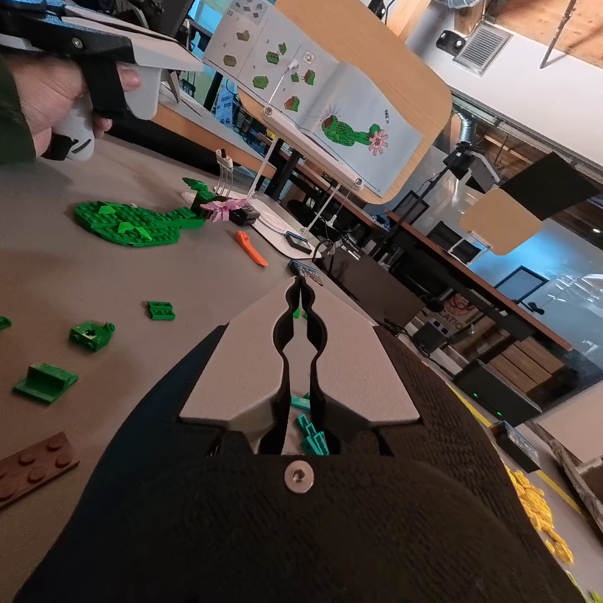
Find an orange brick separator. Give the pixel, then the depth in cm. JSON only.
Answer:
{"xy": [251, 248], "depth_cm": 37.1}

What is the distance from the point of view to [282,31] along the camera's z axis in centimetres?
40.7

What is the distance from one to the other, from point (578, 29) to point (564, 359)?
134.97 inches

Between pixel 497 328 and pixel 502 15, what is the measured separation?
11.679 feet

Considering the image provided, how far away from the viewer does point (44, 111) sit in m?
0.194

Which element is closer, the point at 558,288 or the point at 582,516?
the point at 582,516

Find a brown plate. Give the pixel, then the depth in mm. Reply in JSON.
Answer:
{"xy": [32, 466], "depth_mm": 99}

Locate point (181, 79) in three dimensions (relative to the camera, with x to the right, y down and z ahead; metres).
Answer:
(-1.681, -3.105, 3.541)

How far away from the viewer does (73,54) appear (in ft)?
0.586

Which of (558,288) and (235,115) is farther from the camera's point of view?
(235,115)

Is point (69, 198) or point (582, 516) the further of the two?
point (582, 516)

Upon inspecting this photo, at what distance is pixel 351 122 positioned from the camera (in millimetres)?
430

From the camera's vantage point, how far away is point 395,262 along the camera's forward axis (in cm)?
229.8

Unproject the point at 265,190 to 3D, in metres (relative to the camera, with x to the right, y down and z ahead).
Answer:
(-0.152, -0.474, 1.081)

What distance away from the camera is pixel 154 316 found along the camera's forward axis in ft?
0.603

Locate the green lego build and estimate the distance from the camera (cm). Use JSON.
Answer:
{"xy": [130, 222], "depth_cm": 24.0}

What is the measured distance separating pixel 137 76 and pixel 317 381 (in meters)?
0.293

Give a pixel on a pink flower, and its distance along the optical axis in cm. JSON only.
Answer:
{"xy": [225, 207], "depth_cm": 31.7}

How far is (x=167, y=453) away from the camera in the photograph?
0.058m

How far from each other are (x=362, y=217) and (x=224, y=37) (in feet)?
4.425

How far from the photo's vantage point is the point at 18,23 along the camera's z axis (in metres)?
0.161
